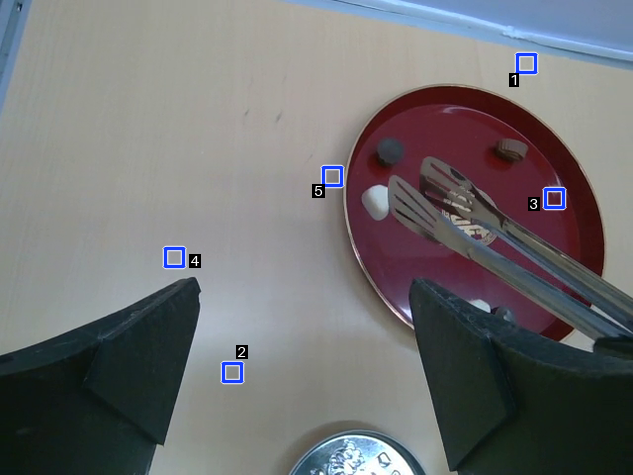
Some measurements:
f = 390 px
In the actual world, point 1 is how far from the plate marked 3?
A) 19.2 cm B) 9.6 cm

A

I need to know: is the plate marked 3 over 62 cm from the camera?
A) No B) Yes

A

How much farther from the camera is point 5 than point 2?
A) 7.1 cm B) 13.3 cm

A

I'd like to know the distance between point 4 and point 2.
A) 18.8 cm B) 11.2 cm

B

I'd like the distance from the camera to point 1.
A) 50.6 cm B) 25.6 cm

A

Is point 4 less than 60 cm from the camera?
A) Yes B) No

A

